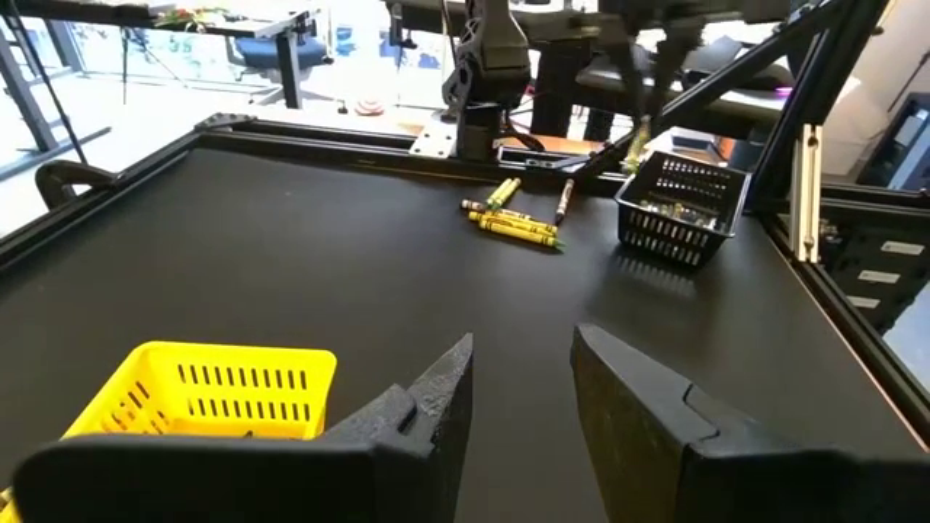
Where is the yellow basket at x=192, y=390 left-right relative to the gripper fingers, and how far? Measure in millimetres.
left by 175 millimetres

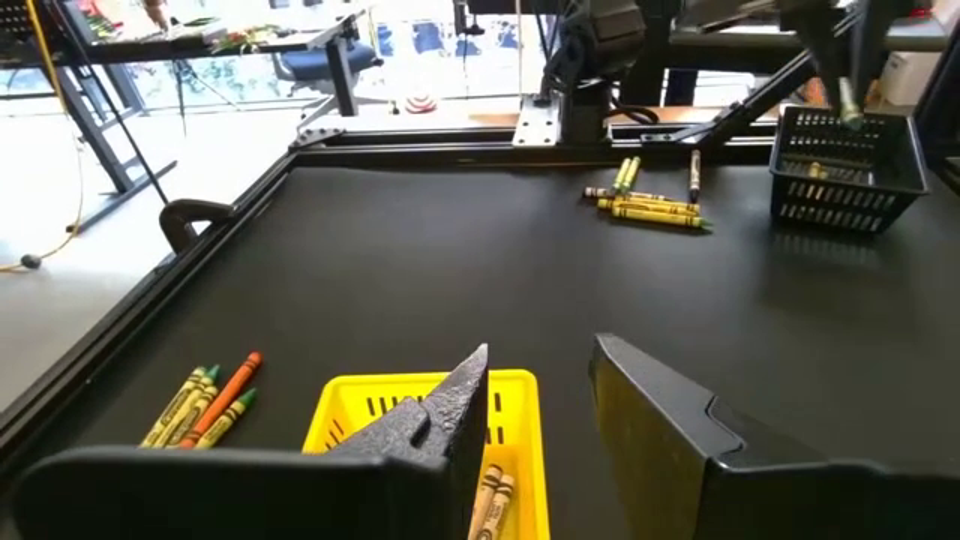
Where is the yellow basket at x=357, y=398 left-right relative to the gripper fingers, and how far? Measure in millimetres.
left by 80 millimetres

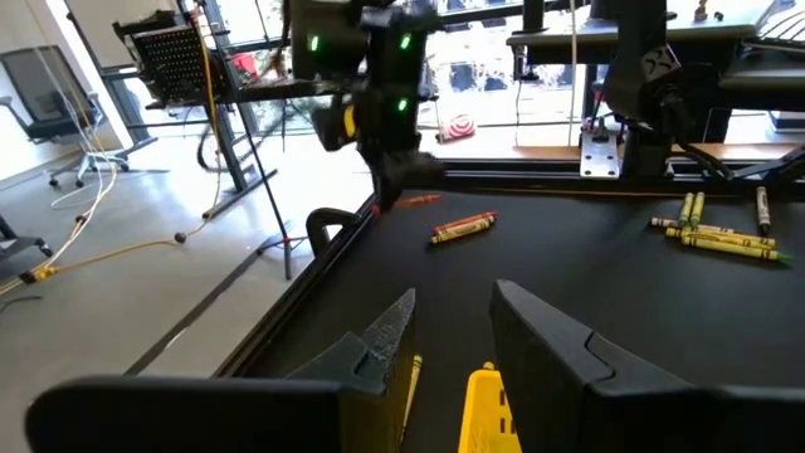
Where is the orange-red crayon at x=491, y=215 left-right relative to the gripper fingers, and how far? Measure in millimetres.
right by 99 millimetres

